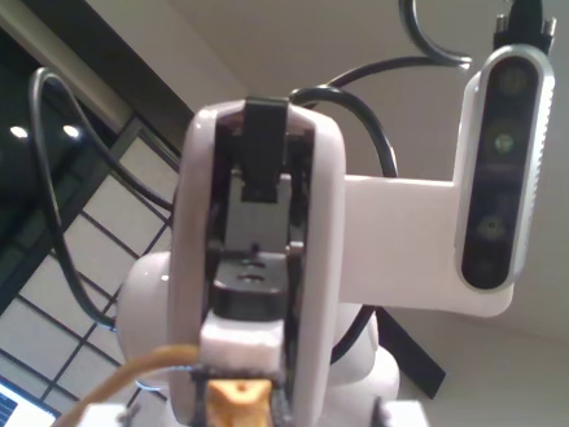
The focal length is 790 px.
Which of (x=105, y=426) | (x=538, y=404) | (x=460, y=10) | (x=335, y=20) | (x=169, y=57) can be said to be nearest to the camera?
(x=105, y=426)

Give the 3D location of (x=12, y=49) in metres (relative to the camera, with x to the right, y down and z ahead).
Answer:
(-0.901, -0.542, 2.637)

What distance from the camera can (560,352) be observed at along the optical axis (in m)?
2.943

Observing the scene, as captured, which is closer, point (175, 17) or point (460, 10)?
point (460, 10)

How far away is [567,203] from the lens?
89.69 inches

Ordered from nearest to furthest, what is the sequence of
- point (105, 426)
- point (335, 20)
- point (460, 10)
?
point (105, 426) → point (460, 10) → point (335, 20)

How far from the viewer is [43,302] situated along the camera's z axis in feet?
7.771

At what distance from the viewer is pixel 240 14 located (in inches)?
93.12

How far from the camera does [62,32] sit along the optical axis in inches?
101.68

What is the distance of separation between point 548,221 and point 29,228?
1626 millimetres

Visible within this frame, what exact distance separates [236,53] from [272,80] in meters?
0.144

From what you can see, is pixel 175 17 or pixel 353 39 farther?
pixel 175 17

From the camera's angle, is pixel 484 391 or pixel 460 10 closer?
pixel 460 10

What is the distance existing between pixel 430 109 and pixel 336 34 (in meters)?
0.335

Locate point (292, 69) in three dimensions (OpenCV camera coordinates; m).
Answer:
(0.024, -0.446, 2.459)

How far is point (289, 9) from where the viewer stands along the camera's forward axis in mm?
2232

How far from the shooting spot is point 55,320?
2380 millimetres

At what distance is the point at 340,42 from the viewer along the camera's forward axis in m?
2.237

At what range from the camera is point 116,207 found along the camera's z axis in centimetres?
267.3

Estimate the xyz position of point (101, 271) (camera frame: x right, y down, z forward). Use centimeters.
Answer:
(-59.8, 18.9, 257.5)

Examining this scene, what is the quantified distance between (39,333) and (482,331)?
1767mm

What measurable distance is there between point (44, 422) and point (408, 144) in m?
1.300

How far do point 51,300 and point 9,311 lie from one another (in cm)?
12.4
